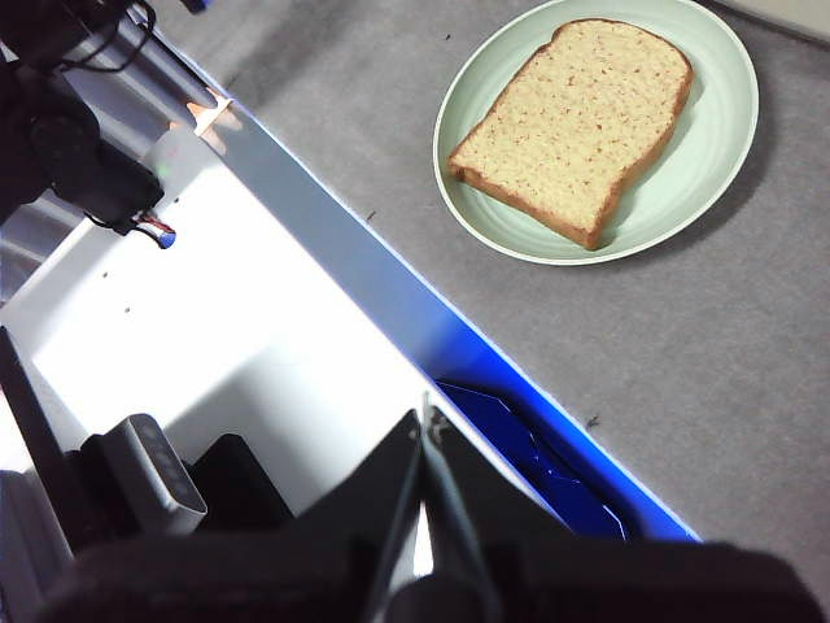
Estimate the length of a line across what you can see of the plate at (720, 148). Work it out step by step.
Actual size ~ 20.4 cm
Edge pixels: (435, 133), (755, 133)
Size in the image = 755 - 435 = 320 px
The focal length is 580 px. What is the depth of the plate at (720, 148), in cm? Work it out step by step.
Depth = focal length * actual size / size in the image = 580 * 20.4 / 320 = 37.0 cm
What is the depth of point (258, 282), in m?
0.454
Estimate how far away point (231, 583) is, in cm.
5.3
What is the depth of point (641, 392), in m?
0.331
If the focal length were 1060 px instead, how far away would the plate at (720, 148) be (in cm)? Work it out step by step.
Depth = focal length * actual size / size in the image = 1060 * 20.4 / 320 = 67.6 cm
